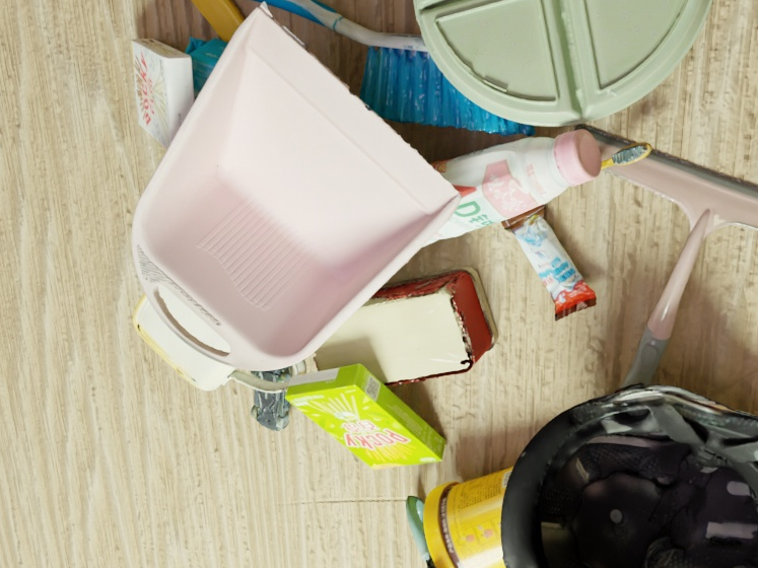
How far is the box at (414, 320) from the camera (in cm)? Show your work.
Opposite edges: (313, 358), (492, 318)
Physical size ~ 17.2 cm
Size in pixels = sqrt((492 - 313)**2 + (358 - 318)**2) = 183 px
Focal length ~ 930 px
Depth = focal length * physical size / size in pixels = 930 * 17.2 / 183 = 87.4 cm
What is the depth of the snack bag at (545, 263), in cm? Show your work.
Opposite edges: (524, 214), (577, 310)
Physical size ~ 9.6 cm
Size in pixels = sqrt((577 - 524)**2 + (310 - 214)**2) = 110 px
Depth = focal length * physical size / size in pixels = 930 * 9.6 / 110 = 81.2 cm
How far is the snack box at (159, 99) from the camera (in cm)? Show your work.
Opposite edges: (159, 41), (167, 146)
Physical size ~ 9.9 cm
Size in pixels = sqrt((167 - 159)**2 + (146 - 41)**2) = 105 px
Depth = focal length * physical size / size in pixels = 930 * 9.9 / 105 = 87.7 cm
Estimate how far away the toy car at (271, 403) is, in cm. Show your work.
Opposite edges: (275, 370), (273, 430)
Physical size ~ 6.5 cm
Size in pixels = sqrt((275 - 273)**2 + (430 - 370)**2) = 60 px
Depth = focal length * physical size / size in pixels = 930 * 6.5 / 60 = 100.8 cm
